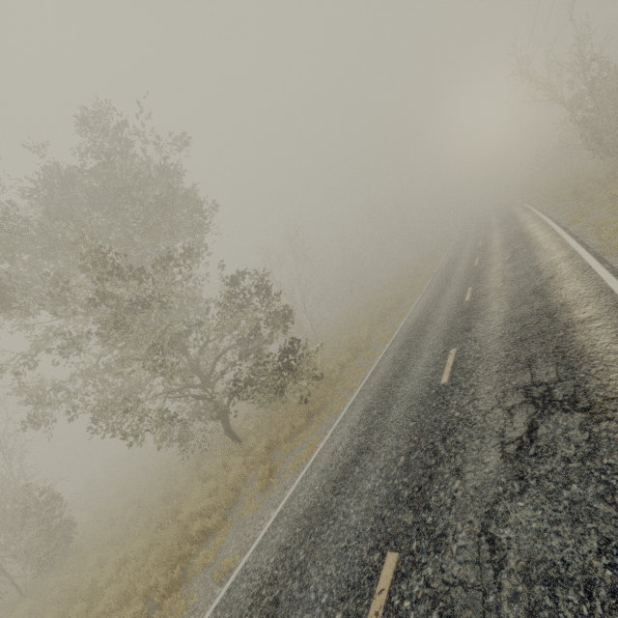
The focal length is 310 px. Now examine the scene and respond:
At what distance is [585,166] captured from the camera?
23.6m

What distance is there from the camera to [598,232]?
10383 mm

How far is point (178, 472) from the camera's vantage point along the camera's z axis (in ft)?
52.3

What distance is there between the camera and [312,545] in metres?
5.19

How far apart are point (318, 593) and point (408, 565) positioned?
141 centimetres

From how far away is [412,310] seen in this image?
16734mm

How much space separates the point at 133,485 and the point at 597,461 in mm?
24969

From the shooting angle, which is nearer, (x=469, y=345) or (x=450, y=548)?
(x=450, y=548)

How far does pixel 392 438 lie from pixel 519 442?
8.46 feet

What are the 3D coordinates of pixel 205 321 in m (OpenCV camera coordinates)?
(-5.94, 0.69, 17.67)

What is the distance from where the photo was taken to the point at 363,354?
15484mm

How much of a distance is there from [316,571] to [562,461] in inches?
147

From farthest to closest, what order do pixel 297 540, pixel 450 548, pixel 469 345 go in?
pixel 469 345
pixel 297 540
pixel 450 548

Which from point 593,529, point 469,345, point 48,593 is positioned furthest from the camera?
point 48,593

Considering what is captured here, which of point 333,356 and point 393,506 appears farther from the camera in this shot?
point 333,356

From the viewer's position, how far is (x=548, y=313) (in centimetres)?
731

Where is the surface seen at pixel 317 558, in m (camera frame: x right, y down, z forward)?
(0.13, 3.90, 4.83)

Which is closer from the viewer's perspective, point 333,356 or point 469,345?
point 469,345

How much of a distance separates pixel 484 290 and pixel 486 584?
416 inches

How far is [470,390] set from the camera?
6344 millimetres

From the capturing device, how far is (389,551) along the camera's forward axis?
412 cm

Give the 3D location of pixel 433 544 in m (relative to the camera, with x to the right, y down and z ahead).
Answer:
(1.55, 2.93, 3.85)
